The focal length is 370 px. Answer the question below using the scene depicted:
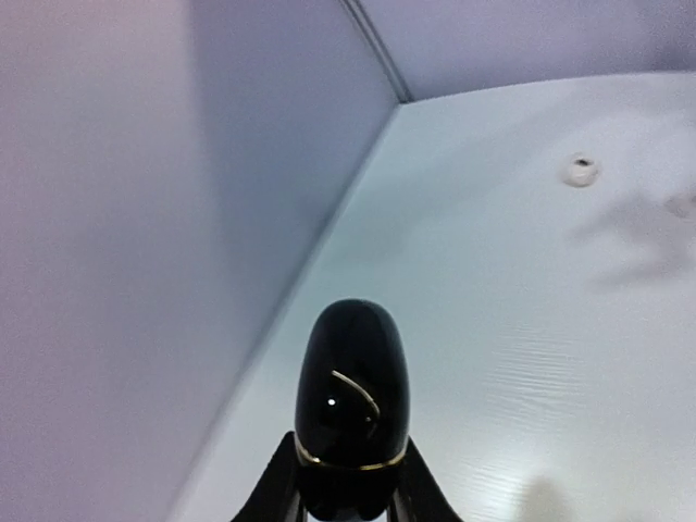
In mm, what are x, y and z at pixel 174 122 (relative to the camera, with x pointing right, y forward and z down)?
(-218, 419, -170)

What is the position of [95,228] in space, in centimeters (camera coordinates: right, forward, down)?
(-28.0, 34.9, -3.0)

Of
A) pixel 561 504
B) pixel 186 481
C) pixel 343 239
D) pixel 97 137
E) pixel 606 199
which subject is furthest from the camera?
pixel 343 239

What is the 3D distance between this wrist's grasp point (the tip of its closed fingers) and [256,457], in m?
0.39

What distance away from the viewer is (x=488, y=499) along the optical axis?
261 mm

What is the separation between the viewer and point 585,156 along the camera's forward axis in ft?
1.45

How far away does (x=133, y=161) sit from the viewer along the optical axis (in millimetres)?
380

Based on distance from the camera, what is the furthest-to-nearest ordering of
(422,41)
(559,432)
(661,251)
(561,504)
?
(422,41) > (661,251) > (559,432) > (561,504)

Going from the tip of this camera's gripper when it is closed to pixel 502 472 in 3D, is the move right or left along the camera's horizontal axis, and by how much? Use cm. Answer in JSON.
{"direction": "right", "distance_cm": 14.1}

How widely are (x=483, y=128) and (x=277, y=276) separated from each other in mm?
432

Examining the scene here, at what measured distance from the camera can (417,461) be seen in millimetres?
75

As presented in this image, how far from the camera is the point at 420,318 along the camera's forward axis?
428 mm

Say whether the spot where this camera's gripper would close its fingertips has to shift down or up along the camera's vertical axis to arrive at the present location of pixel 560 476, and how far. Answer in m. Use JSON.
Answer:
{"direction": "down", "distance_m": 0.137}

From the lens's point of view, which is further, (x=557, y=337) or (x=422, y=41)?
(x=422, y=41)

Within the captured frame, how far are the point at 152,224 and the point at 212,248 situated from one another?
0.09 m

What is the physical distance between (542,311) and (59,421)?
0.55 metres

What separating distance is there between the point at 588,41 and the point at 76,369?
0.96 m

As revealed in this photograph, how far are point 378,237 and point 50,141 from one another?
46.0 cm

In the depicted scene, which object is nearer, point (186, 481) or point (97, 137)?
point (97, 137)

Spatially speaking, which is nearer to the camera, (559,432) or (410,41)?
(559,432)

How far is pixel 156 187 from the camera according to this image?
40.6 centimetres

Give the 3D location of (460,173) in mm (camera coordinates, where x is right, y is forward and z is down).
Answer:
(181, 553, -129)

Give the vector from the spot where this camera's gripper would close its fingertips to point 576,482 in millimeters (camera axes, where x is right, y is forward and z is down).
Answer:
(196, 138, 140)

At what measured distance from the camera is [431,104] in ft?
2.45

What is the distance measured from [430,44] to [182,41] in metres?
0.53

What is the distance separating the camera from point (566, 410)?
0.905 ft

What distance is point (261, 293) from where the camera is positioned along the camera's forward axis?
0.54m
